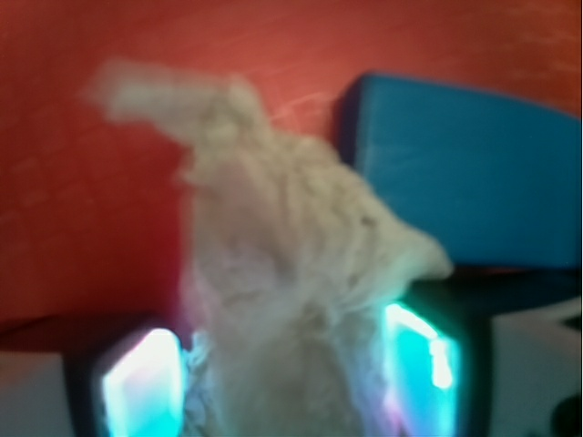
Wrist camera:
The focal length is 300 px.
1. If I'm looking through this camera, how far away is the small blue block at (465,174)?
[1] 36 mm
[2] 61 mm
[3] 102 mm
2
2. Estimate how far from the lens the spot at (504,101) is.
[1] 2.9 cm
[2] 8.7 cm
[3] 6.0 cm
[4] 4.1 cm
3
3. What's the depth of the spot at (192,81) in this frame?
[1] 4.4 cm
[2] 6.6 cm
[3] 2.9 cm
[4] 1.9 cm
2
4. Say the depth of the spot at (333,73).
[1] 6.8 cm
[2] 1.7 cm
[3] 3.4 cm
1
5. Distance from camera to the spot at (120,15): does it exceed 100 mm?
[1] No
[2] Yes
1
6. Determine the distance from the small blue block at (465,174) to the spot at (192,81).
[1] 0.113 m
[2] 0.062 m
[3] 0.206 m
2
